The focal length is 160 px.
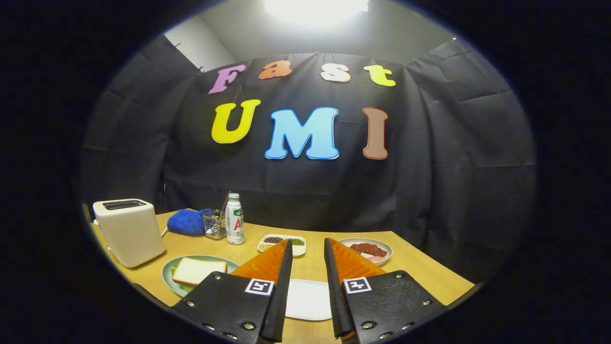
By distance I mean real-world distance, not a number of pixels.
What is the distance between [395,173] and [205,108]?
4.115 ft

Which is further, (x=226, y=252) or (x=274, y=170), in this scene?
(x=274, y=170)

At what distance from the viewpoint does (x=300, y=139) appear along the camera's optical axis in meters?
0.713

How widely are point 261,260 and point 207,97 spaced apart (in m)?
1.239

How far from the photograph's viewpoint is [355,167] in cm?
70.0

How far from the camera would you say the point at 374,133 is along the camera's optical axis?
69.1 cm

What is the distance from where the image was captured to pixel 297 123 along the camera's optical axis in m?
0.722

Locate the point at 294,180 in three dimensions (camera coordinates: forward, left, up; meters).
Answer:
(0.713, 0.070, -0.011)

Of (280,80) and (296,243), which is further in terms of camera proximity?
(280,80)

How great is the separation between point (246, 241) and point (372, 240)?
0.471 metres

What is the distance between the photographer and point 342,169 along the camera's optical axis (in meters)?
0.697

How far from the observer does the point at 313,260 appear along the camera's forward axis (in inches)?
16.55

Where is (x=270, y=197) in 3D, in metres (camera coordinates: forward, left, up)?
(0.719, 0.185, -0.102)

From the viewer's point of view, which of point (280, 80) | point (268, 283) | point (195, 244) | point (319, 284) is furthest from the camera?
point (280, 80)

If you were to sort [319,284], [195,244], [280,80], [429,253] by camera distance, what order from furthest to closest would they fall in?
[280,80] → [429,253] → [195,244] → [319,284]

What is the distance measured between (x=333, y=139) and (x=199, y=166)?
0.780 m

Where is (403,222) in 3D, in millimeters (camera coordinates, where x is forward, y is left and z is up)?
(671, -481, -261)

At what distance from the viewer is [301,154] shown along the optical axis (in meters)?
0.714

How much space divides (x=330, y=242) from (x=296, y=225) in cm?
61.6

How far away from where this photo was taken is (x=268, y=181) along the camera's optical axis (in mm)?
723

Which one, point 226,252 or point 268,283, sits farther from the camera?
point 226,252

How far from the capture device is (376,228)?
70.4 cm

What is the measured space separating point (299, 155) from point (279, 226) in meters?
0.399
